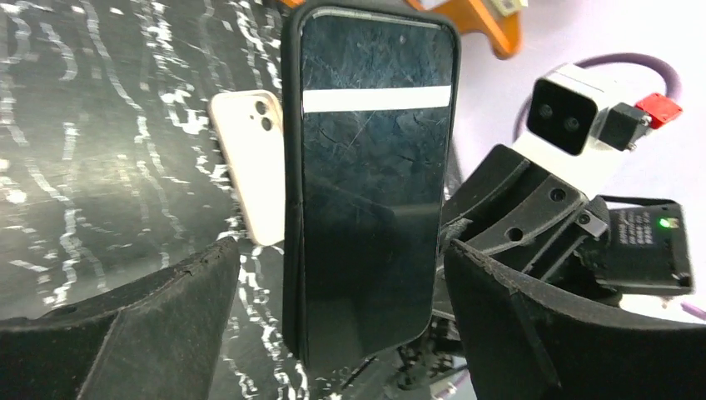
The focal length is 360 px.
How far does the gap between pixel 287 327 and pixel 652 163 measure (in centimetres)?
66.6

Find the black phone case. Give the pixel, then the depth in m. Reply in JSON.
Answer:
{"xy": [291, 208], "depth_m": 0.133}

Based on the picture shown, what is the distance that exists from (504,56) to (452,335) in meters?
0.42

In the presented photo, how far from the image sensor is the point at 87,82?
0.26m

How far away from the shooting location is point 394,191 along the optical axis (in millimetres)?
147

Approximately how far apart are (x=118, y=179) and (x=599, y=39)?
689 millimetres

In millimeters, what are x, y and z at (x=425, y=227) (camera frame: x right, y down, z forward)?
(35, 10, 160)

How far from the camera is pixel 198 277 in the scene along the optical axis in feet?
0.36

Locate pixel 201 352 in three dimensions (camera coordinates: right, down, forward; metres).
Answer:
(-0.045, 0.047, 0.111)

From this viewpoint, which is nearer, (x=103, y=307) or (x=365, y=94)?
(x=103, y=307)

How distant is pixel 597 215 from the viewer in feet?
0.69

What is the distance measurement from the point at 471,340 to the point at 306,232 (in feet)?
0.22

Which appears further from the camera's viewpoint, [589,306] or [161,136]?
[161,136]

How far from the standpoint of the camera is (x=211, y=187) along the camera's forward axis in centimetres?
32.7

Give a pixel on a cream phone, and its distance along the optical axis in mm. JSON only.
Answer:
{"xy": [250, 175], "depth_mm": 354}

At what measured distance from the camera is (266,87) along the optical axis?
388mm

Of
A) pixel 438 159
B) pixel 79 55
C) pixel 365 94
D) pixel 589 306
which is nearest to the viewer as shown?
pixel 589 306

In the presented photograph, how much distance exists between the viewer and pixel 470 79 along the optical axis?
0.71m

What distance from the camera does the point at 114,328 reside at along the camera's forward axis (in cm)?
7.0
